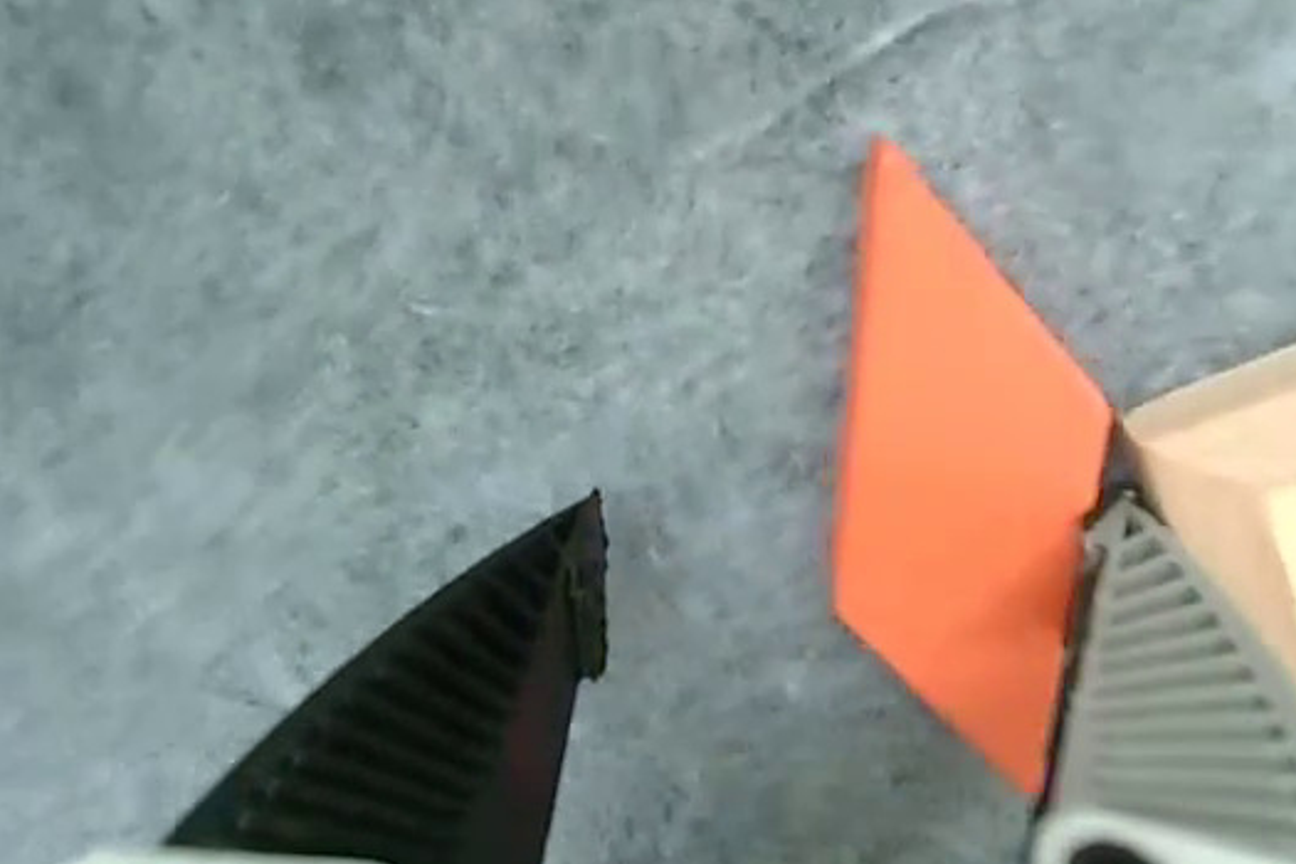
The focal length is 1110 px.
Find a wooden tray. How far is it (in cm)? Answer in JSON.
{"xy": [1262, 428], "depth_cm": 10.8}
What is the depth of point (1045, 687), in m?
0.119
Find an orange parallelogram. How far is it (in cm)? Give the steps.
Position in the image: (954, 445)
Edges: (837, 456), (1103, 479)
Apparent size = sqrt((1103 - 837)**2 + (479 - 456)**2) = 267 px
Actual size ~ 2.6 cm
Distance = focal length * actual size / apparent size = 1110 * 2.6 / 267 = 10.8 cm
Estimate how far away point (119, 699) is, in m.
0.137
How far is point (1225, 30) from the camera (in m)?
0.105
